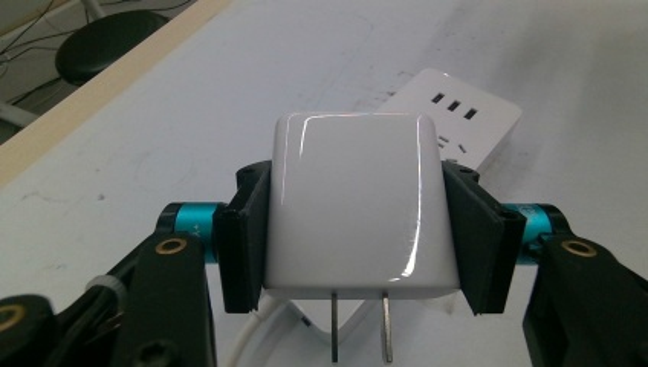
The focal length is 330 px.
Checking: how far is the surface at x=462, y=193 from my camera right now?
75 mm
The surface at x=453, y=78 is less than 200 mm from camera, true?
No
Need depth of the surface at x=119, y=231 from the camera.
248 mm
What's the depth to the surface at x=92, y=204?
265 mm
